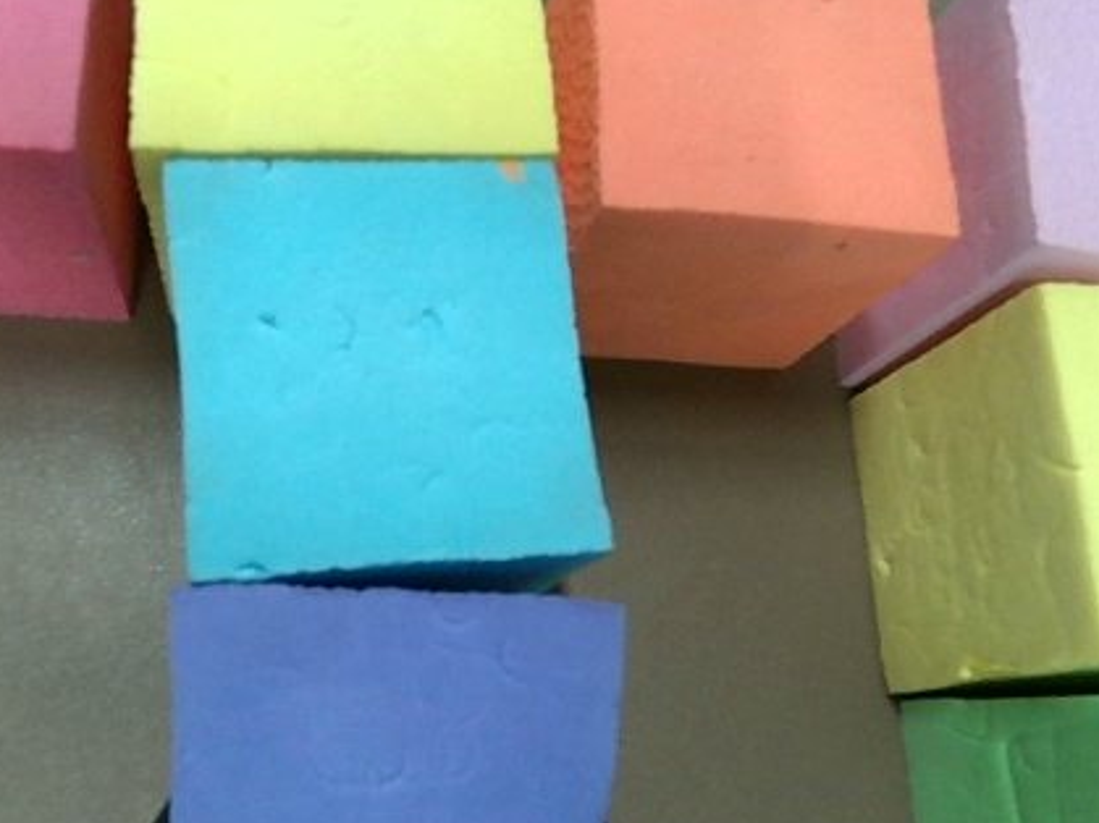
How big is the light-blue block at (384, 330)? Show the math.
True size ≈ 6.2 cm
Edge pixels: (373, 161), (401, 582)
Size in pixels = √((401 - 373)² + (582 - 161)²) = 422 px
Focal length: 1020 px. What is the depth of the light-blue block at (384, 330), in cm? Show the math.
Depth = focal length × true size / size in pixels = 1020 × 6.2 / 422 = 15.0 cm
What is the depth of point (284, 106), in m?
0.147
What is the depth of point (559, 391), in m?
0.143
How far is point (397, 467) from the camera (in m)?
0.136
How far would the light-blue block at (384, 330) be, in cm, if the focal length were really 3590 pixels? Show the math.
Depth = focal length × true size / size in pixels = 3590 × 6.2 / 422 = 52.7 cm
